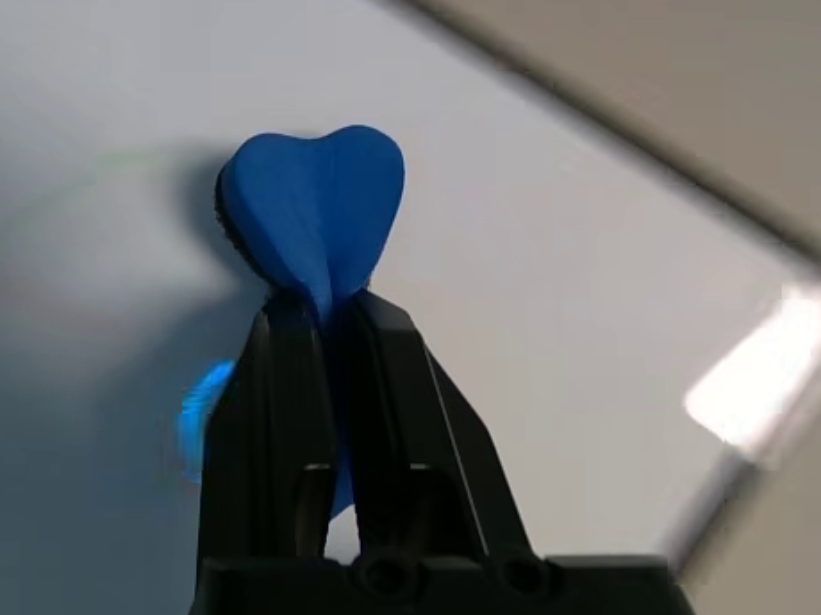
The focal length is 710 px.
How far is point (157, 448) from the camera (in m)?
0.17
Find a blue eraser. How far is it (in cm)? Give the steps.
Position in the image: (311, 207)
Endpoints: (243, 144), (382, 250)
Size in the image = √((382 - 243)² + (250 - 144)²) = 175 px
Physical size ≈ 3.7 cm
Distance from the camera = focal length · physical size / size in the image = 710 · 3.7 / 175 = 15.0 cm
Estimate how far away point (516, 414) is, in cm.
17.5
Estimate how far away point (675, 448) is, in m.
0.18
